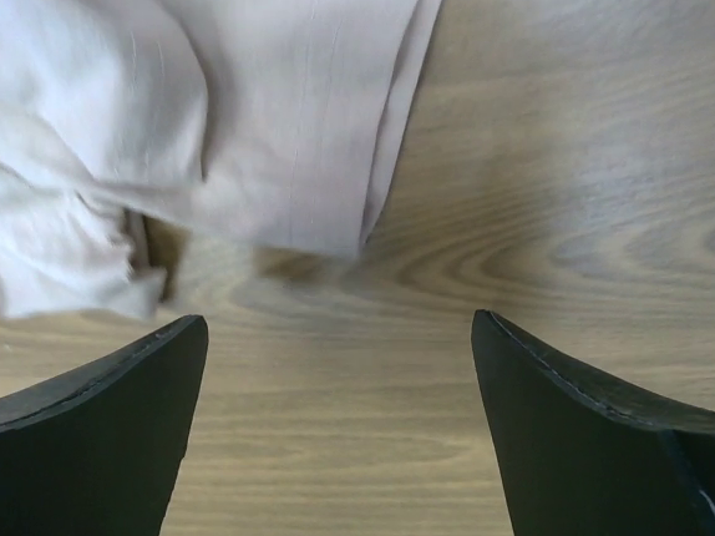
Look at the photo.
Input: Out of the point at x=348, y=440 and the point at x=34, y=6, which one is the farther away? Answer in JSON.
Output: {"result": "point at x=348, y=440"}
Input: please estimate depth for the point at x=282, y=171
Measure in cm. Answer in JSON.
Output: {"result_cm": 15.0}
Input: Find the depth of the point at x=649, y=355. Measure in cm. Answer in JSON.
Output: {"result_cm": 15.7}
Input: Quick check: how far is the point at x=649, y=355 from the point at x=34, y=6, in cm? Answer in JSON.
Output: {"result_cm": 19.7}
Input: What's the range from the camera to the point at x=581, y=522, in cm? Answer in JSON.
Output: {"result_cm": 8.1}
